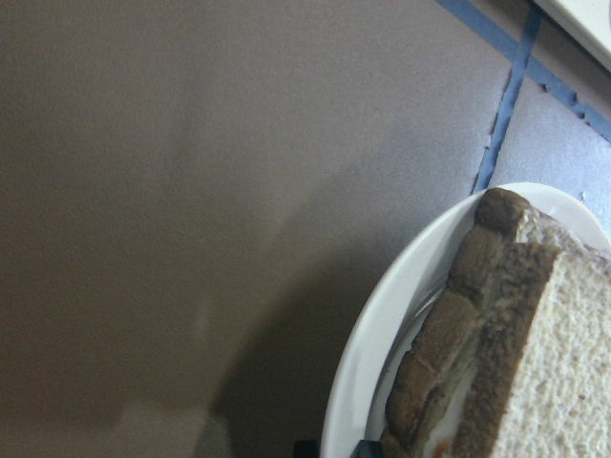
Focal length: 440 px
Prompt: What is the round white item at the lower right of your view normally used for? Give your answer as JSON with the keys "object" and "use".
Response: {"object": "white plate", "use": "holding or serving food"}

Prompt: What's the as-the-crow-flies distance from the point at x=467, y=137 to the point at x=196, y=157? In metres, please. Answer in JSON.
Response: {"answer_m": 0.123}

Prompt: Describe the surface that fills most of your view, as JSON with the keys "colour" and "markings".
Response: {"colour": "greyish brown", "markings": "blue lines that look like tape"}

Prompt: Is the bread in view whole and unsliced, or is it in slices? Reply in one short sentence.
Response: The bread is in slices.

